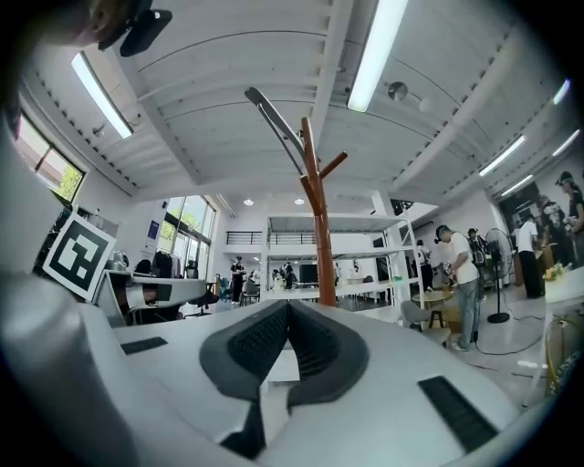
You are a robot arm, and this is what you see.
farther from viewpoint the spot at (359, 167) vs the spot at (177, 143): the spot at (359, 167)
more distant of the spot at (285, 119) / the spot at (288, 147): the spot at (288, 147)
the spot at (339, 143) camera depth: 1.7 metres
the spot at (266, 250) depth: 1.4 metres
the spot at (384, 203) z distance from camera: 2.2 metres
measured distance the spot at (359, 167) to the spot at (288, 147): 1.3 metres
